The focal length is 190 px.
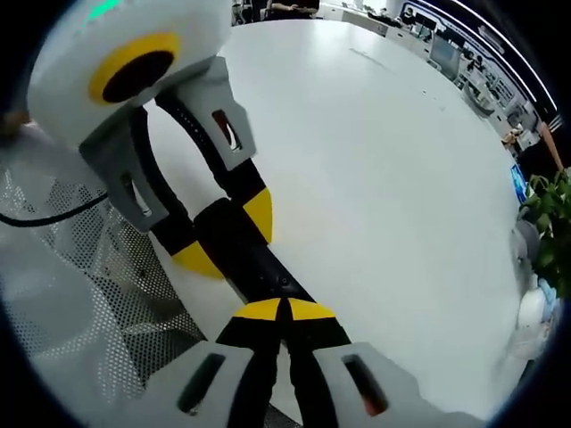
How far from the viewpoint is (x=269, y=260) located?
0.446 feet

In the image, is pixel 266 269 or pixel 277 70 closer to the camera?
pixel 266 269

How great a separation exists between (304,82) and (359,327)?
330mm

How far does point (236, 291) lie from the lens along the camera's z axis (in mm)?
138

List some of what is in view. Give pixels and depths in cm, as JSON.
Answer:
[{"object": "remote", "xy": [259, 267], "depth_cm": 13.2}]

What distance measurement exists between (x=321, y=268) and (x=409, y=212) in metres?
0.115

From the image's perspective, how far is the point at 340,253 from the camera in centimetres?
15.3

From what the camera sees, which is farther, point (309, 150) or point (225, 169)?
point (309, 150)

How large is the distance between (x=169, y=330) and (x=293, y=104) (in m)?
0.291

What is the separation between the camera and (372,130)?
21.1 centimetres

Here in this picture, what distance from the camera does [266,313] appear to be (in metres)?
0.083

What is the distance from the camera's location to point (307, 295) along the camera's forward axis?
0.129m

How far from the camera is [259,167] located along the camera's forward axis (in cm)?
18.0

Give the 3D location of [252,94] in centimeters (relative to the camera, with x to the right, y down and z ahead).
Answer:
(-4.5, -17.2, 22.8)

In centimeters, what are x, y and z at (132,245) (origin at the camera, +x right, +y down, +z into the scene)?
(-15.2, 3.2, 14.1)

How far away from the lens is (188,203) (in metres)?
0.163

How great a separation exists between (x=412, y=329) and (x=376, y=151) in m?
0.202

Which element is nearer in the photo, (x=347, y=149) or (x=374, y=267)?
(x=374, y=267)
